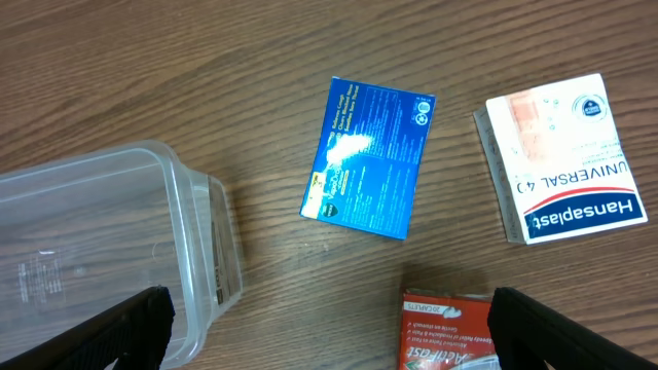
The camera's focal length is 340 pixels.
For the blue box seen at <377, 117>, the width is 8 cm.
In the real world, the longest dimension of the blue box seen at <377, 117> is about 11 cm.
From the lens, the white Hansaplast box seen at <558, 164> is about 23 cm away.
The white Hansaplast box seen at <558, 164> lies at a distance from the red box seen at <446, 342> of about 15 cm.
